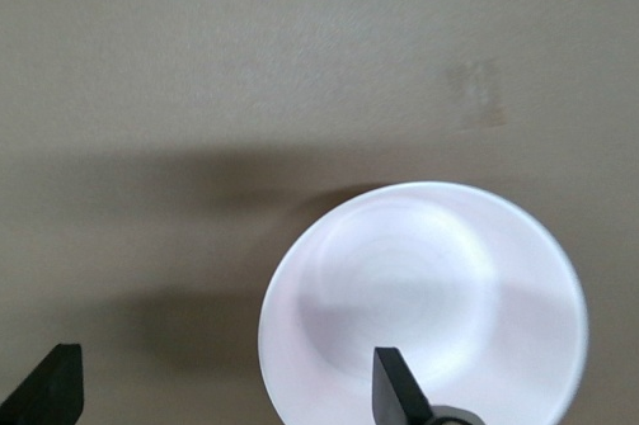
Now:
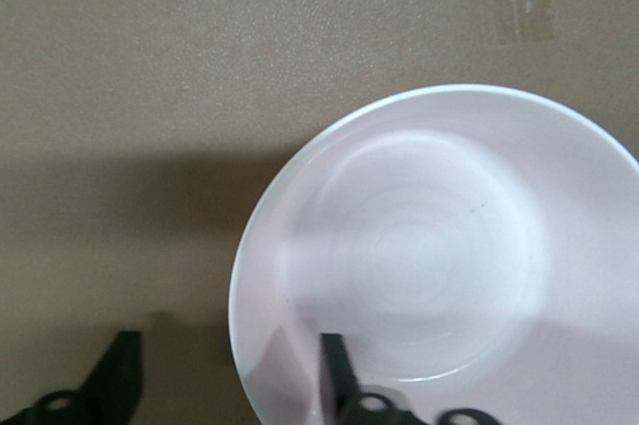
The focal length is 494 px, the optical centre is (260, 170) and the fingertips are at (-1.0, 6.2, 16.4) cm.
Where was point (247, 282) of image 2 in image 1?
[274, 301]
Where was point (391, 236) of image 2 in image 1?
[380, 274]
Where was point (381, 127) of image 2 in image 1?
[375, 198]
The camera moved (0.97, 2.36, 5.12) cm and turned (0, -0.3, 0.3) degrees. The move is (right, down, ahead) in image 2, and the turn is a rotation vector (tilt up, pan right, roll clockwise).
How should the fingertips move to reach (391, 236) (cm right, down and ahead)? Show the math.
In image 1: (380, 274)
Lens distortion: small
Without the rotation = (380, 274) rotated by (0, 0.3, -0.3) degrees = (383, 273)
Shift in y = 273 - 236 = 37 px
Pixels from centre = 273 - 170 = 103 px
Depth = (focal length · move down - pixels from centre · move ahead) / shift = (494 · 2.36 - 103 · 5.12) / 37 = (1165.84 - 527.36) / 37 = 638.48 / 37 = 17.3 cm
Right of the camera = (x - centre x) · depth / focal length = (391 - 260) · 17.3 / 494 = 4.6 cm
Down from the camera = (y - centre y) · depth / focal length = (236 - 170) · 17.3 / 494 = 2.3 cm
From the fingertips = (right, down, depth) - fingertips = (4.6, 2.3, 17.3) - (-1.0, 6.2, 16.4) = (5.6, -3.9, 0.9) cm
Would the fingertips close on that exact spot? no
